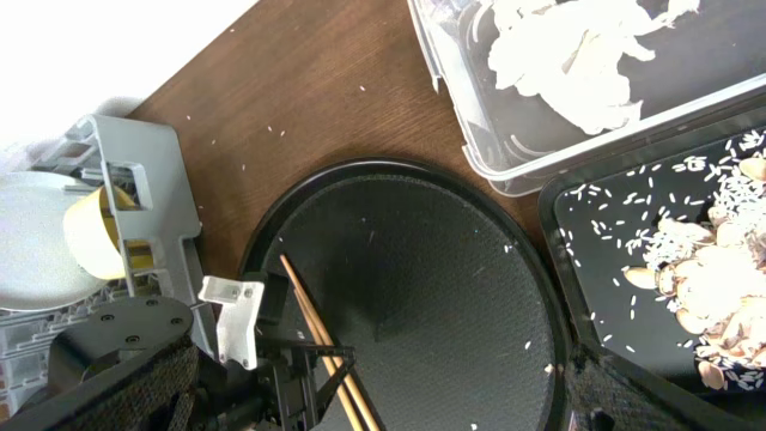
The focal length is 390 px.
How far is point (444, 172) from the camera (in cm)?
35.1
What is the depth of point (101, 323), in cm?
22.9
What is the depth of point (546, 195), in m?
0.31
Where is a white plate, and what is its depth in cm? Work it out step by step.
Pixel: (46, 281)
Endpoints: (52, 174), (52, 308)
Size in pixels = 308 - 174 = 134 px
Physical size: about 18.2 cm
Distance from the camera = focal length * physical size / size in pixels = 390 * 18.2 / 134 = 53.0 cm
